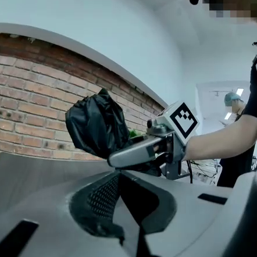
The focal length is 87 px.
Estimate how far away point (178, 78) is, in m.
1.198
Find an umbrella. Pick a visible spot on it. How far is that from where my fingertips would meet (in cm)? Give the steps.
Where the fingertips would meet: at (126, 168), depth ≈ 11.0 cm
Umbrella: at (98, 127), depth ≈ 13.7 cm
Forward = object depth − fingertip depth = 13.7 − 11.0 = 2.7 cm
Right of the fingertips ≈ -4.3 cm
Down from the fingertips ≈ -5.6 cm
Straight-line distance = √(forward² + right² + down²) = √(2.7² + (-4.3)² + (-5.6)²) = 7.6 cm
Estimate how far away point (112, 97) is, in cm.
66.6
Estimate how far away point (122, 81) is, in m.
0.703
